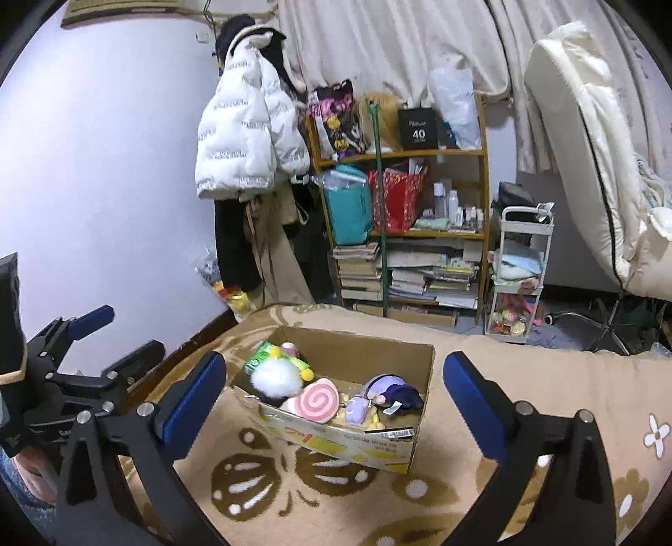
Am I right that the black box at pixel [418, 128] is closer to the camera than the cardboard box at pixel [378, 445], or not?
No.
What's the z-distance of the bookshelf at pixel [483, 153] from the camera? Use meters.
0.720 m.
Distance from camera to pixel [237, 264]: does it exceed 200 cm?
No.
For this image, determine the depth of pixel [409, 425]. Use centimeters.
31.9 cm.
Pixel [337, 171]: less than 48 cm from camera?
No.
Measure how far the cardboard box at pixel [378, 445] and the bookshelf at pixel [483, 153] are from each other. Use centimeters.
91.6 cm.
